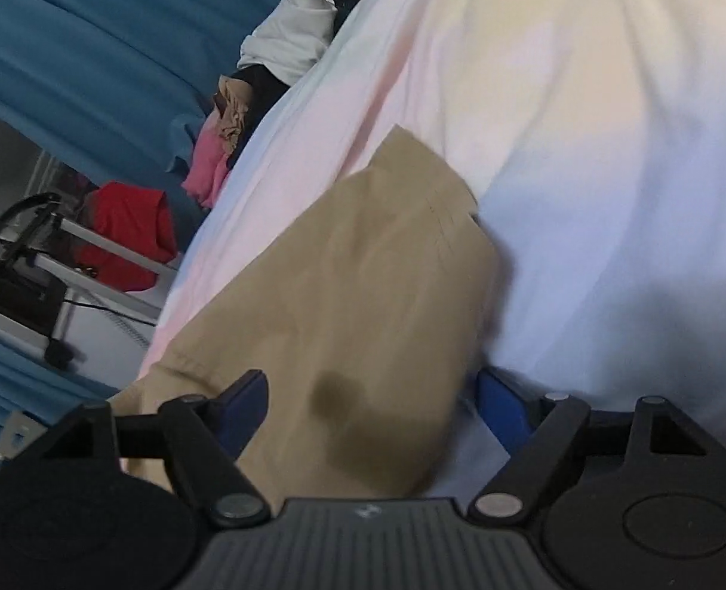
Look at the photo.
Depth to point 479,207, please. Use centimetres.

16.9 cm.

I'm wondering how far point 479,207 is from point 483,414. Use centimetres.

8.4 cm.

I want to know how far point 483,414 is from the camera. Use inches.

4.9 in.

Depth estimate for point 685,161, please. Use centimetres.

10.0 cm.

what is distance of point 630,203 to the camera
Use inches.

4.5 in.

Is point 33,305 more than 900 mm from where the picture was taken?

Yes.

